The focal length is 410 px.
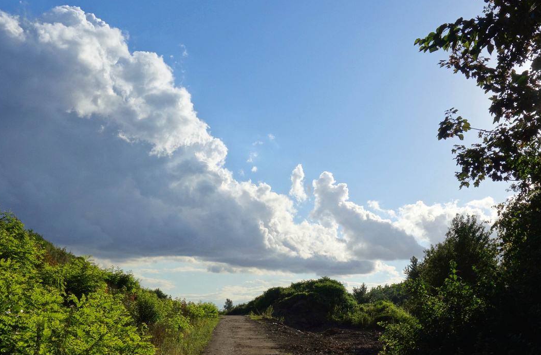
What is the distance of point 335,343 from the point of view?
1768cm

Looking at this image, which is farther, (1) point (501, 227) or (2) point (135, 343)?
(1) point (501, 227)

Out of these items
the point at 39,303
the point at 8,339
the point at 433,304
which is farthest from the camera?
the point at 433,304

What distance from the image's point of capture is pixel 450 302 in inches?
289

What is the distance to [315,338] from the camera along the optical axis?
63.8 ft

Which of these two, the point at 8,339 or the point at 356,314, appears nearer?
the point at 8,339

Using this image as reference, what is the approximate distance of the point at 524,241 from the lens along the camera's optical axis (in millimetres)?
6631

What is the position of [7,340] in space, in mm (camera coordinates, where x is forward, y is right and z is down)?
(5262, -3244, 2045)

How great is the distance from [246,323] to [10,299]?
25.2m

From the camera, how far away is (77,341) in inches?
236

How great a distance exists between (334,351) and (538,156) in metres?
11.2

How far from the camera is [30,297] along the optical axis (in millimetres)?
6130

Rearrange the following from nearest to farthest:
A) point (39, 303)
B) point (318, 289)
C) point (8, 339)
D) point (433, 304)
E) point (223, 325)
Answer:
point (8, 339) → point (39, 303) → point (433, 304) → point (223, 325) → point (318, 289)

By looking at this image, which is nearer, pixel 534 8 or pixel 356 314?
pixel 534 8

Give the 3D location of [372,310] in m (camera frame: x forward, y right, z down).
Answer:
(27.46, 7.17, 9.33)

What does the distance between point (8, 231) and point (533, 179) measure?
42.5 feet

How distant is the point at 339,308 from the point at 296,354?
1750 cm

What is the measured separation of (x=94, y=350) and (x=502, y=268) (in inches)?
290

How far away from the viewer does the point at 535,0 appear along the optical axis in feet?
17.4

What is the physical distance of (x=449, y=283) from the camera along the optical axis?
24.9 feet

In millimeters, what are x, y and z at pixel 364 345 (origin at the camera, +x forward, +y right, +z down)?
(16805, 4056, 7284)

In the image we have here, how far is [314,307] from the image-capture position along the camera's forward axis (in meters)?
34.7

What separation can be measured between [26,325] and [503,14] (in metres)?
7.26
